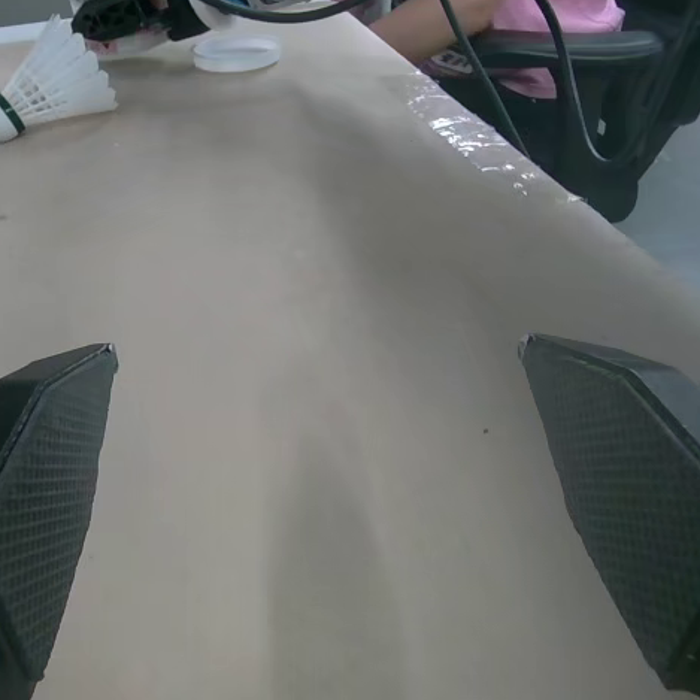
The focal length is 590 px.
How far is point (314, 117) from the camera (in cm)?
37.2
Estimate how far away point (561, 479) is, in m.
0.088
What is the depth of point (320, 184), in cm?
29.6
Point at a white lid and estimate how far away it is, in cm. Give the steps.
Pixel: (223, 54)
Endpoints: (194, 53), (279, 53)
Size in pixels = 279 - 194 = 85 px
Actual size: about 6.8 cm
Distance from the camera = focal length * actual size / size in pixels = 590 * 6.8 / 85 = 47.2 cm
